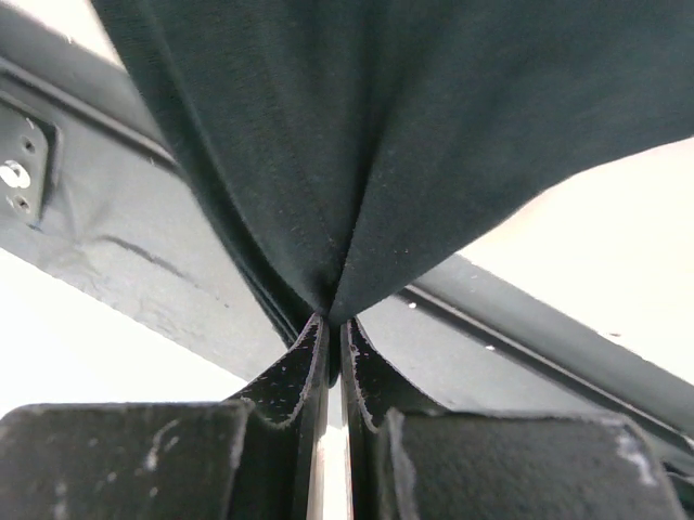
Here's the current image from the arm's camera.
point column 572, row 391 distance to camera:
10.1 in.
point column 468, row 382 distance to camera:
10.3 in.
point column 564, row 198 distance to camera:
8.2 in.
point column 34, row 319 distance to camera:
12.5 in.
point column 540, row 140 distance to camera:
7.5 in.
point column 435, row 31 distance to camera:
7.0 in.
